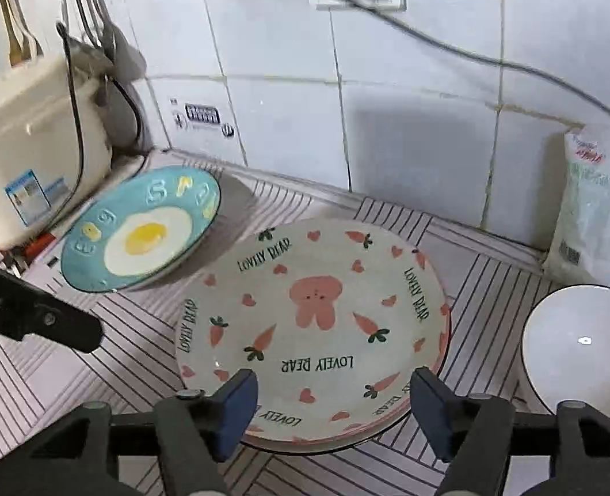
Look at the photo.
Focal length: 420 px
Checking: how far is the pale rabbit-and-carrot plate seen at (312, 326) from my camera right now (centimetres)?
32.0
Which is the more faraway one, the white rice cooker seen at (21, 153) or the white bowl seen at (599, 353)?
white rice cooker
Estimate the distance between the camera and the blue fried-egg plate seen at (143, 228). Report lengths in centimetres.
48.1
How much distance separates the camera from the point at (235, 351) (centimetres)?
31.3
Please tell me the depth of the point at (25, 168) as seen from the camera. Report lengths in centimetres.
46.5
What is the depth value of the point at (292, 49) (centimetres)?
39.8
